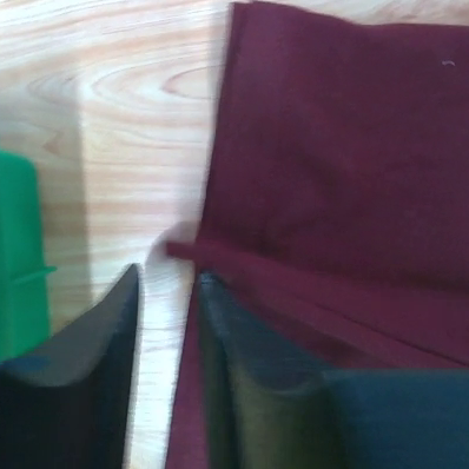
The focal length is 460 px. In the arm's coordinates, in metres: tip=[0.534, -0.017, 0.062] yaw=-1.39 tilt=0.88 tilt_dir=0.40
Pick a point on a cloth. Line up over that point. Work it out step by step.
Cloth: at (371, 207)
Where the gripper would land: (195, 268)
Offset right in the picture ≈ 0.067 m
Offset up in the picture ≈ 0.025 m
Picture right, in the arm's axes = (cos(yaw), sin(yaw)) = (cos(-1.39), sin(-1.39)) = (0.180, -0.984)
Picture up, in the arm's axes = (-sin(yaw), cos(yaw)) = (0.984, 0.180)
Move = offset right · picture right + offset up · picture up = 0.067 · (0.180, -0.984) + 0.025 · (0.984, 0.180) = (0.037, -0.061) m
New position = tip + move = (0.534, -0.017) + (0.037, -0.061) = (0.571, -0.078) m
Distance to move = √(0.037² + (-0.061)²) = 0.071 m
Lined up already (within 0.02 m)? 0.071 ≥ 0.02, so no
